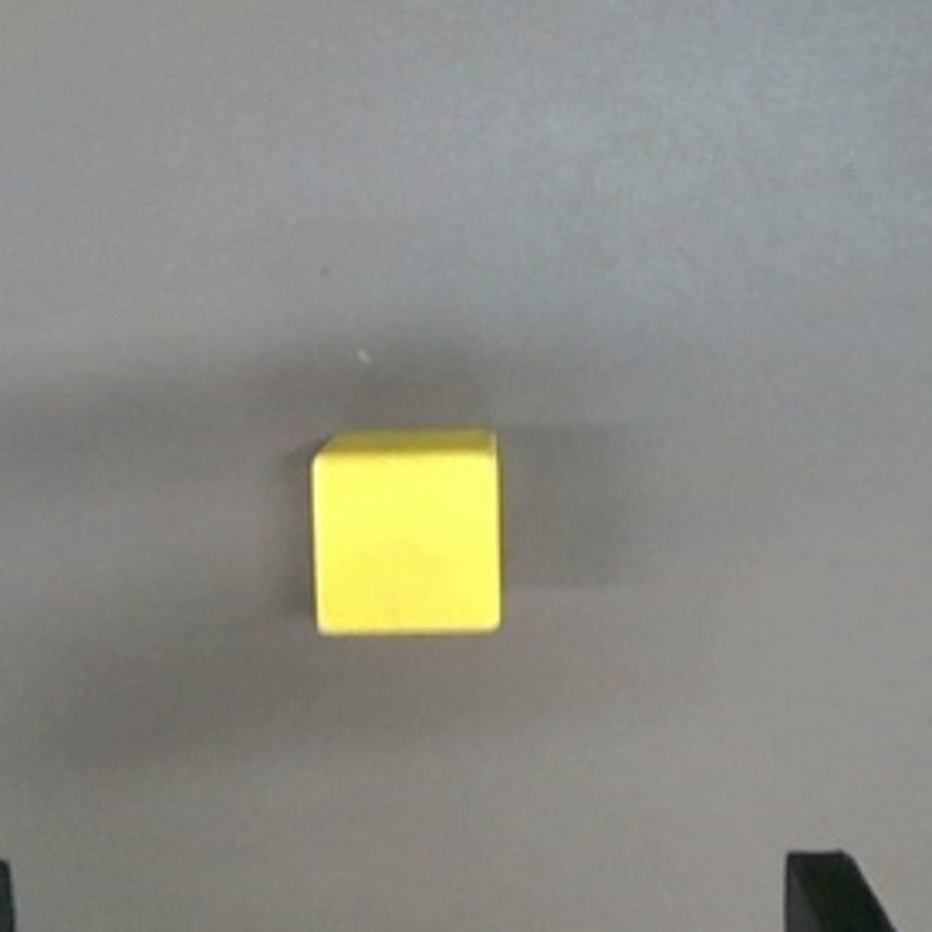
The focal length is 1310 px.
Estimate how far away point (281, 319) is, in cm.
39.5
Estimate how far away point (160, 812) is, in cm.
41.3
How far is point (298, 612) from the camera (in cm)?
40.5
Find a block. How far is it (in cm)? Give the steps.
Position in the image: (406, 501)
Endpoints: (315, 533), (498, 533)
Size in pixels = 498 - 315 = 183 px
Physical size: about 4.9 cm
Depth = focal length * physical size / size in pixels = 1310 * 4.9 / 183 = 35.1 cm
